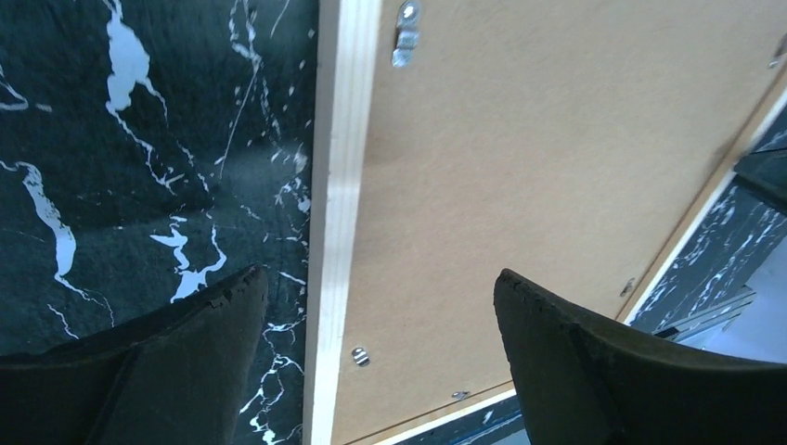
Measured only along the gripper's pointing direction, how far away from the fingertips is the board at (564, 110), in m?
Estimated 0.096 meters.
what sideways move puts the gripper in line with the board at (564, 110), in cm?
Best guess: 9.4 centimeters to the right.
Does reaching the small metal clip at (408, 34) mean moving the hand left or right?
The answer is right.
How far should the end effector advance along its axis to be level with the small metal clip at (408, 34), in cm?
6.8 centimeters.
